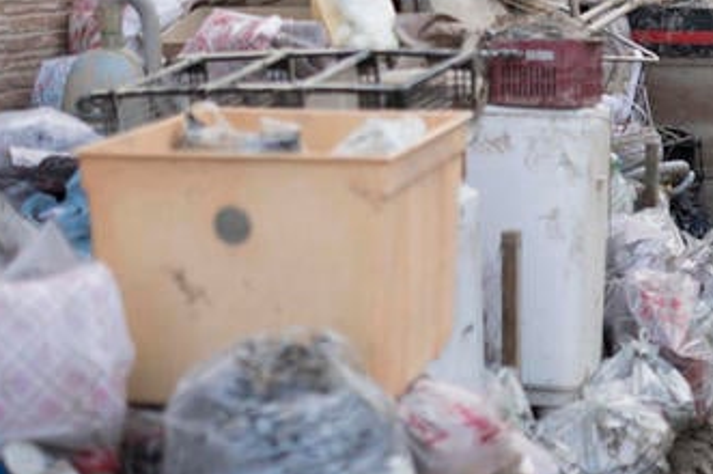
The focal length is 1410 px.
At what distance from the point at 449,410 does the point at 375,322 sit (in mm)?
305

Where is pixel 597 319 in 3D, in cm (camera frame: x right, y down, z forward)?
(86, 30, 500)

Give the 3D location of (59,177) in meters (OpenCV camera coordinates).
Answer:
(-1.01, -0.21, 5.03)

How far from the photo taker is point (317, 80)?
4.22 meters

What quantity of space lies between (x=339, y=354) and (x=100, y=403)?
54 centimetres

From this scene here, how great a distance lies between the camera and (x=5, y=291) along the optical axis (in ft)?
10.2

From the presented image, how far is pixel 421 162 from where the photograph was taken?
3324mm

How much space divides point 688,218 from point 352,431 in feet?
14.6

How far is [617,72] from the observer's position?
22.4ft

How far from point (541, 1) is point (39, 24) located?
8.76 ft

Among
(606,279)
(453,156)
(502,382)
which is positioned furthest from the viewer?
(606,279)

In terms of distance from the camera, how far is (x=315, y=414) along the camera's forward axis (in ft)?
9.24

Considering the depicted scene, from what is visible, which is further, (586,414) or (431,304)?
(586,414)

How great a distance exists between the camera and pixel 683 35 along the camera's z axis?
7.21 meters

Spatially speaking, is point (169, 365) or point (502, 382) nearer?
point (169, 365)

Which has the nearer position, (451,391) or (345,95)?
(451,391)

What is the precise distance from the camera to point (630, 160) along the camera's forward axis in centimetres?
616

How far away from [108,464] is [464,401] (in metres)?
0.80

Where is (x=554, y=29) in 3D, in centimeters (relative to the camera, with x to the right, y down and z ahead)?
(83, -87, 586)

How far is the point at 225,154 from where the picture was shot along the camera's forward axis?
10.5 feet

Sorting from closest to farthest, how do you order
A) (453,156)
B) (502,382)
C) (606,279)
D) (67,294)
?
(67,294) → (453,156) → (502,382) → (606,279)

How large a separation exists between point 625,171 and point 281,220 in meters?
3.24

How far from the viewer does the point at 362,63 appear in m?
4.71
